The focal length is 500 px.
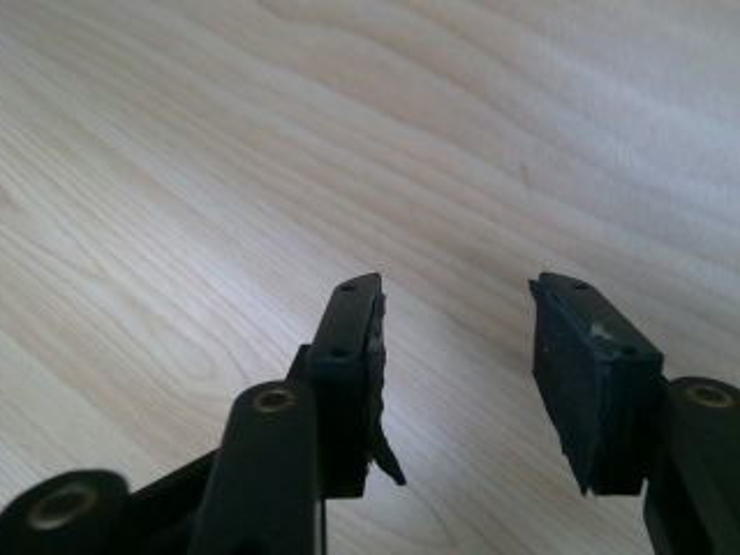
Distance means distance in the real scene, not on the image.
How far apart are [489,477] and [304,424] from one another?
92 millimetres

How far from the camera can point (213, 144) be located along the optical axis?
172 mm

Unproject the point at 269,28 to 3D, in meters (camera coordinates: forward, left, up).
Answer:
(0.169, 0.033, 0.082)

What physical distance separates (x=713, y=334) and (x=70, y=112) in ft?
0.725

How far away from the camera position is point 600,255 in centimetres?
13.3

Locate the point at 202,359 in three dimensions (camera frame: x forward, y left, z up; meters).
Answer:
(0.168, 0.053, -0.026)

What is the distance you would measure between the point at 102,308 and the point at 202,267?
40mm

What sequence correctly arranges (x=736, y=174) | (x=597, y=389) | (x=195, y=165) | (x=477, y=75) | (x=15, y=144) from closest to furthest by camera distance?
1. (x=597, y=389)
2. (x=736, y=174)
3. (x=477, y=75)
4. (x=195, y=165)
5. (x=15, y=144)

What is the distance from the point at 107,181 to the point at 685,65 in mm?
187

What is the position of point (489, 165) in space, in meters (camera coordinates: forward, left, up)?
(0.144, -0.035, 0.033)

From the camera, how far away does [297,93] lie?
6.47 inches

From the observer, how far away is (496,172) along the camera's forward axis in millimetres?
143

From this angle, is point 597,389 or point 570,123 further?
point 570,123

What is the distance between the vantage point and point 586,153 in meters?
0.136

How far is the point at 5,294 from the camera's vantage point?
0.193 meters

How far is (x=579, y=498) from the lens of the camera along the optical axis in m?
0.131

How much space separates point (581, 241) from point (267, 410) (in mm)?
102

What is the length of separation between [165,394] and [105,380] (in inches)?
0.94

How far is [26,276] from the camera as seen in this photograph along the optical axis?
7.53 inches

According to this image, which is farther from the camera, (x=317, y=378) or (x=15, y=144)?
(x=15, y=144)

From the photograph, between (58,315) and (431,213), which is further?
(58,315)

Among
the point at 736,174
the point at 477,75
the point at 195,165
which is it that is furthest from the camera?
the point at 195,165

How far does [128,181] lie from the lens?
181 mm
